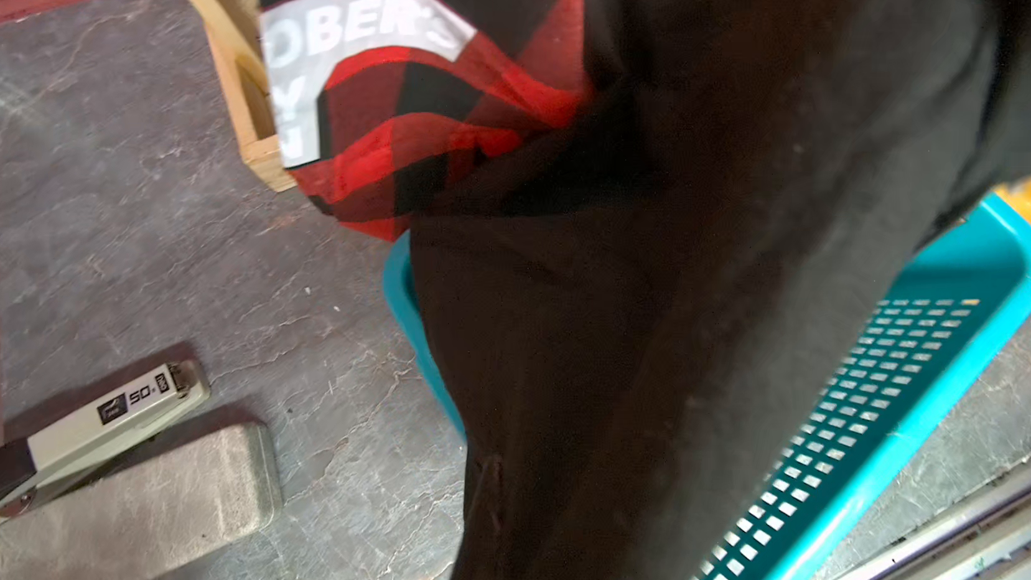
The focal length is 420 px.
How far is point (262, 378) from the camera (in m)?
0.33
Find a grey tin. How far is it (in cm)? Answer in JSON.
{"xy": [142, 493], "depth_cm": 27.4}
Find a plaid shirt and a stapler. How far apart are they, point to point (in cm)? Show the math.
Plaid shirt: pixel (433, 86), depth ≈ 19.5 cm
Stapler: pixel (102, 416), depth ≈ 28.0 cm
Difference in the image plane ≈ 29.7 cm
Depth difference = 28.0 − 19.5 = 8.5 cm
Straight-line distance = √(difference in the image plane² + depth difference²) = √(29.7² + 8.5²) = 30.9 cm
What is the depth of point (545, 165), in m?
0.23
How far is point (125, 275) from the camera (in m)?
0.35
